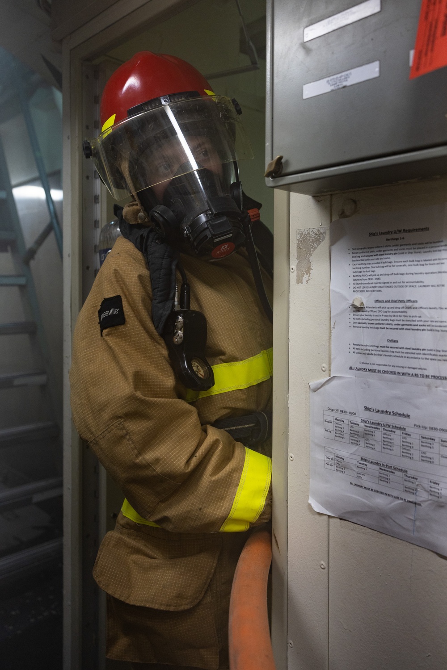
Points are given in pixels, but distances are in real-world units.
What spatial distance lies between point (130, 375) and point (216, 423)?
300 millimetres

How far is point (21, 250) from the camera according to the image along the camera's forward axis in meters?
2.32

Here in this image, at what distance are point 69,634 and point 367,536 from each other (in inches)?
58.7

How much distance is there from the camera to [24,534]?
228cm

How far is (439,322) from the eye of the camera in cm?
68

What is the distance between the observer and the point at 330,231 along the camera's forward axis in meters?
0.84

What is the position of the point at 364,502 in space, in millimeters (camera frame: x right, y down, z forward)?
(262, 311, 791)

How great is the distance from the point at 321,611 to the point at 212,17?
7.67ft

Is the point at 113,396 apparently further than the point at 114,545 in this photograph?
No

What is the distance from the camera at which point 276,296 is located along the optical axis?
97cm

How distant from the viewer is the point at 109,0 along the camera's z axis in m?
1.44

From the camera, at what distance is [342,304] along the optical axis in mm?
816

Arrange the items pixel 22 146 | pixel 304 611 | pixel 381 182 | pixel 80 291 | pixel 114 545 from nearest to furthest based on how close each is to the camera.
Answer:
pixel 381 182
pixel 304 611
pixel 114 545
pixel 80 291
pixel 22 146

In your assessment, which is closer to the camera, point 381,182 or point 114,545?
point 381,182

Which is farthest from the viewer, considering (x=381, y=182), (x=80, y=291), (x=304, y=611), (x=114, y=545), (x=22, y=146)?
(x=22, y=146)

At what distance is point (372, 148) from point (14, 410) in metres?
2.25

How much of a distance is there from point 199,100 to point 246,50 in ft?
3.92

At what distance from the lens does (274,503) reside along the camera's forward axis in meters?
1.00

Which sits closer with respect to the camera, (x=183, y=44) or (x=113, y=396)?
(x=113, y=396)

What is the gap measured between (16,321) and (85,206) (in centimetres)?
90

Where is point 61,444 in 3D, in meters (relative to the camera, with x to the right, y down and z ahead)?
(-0.92, 0.62, 2.42)

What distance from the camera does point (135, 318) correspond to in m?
1.04

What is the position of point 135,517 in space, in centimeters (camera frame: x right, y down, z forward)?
(-24, 49, 115)
